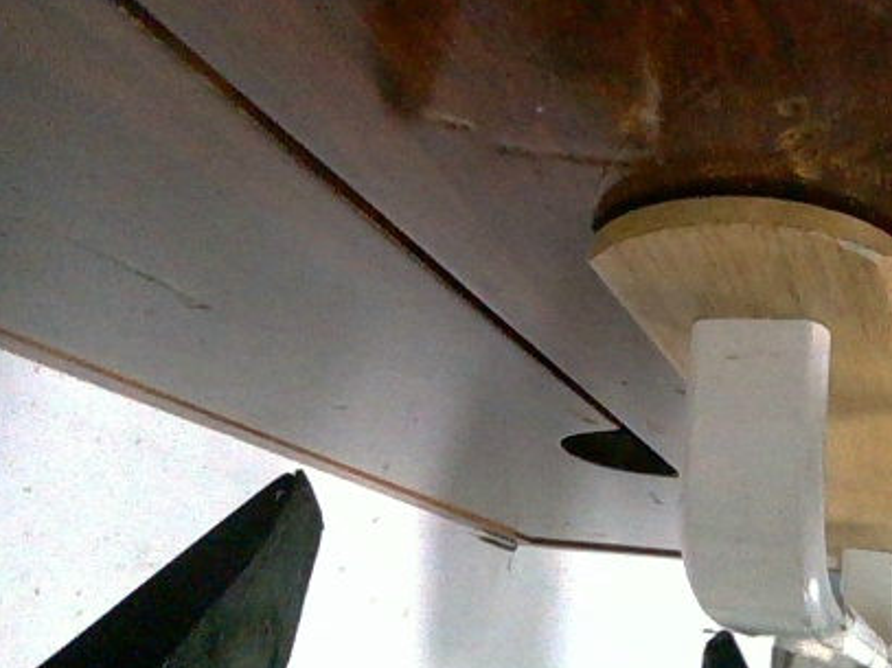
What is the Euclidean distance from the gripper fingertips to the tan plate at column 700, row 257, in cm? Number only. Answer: 3.6
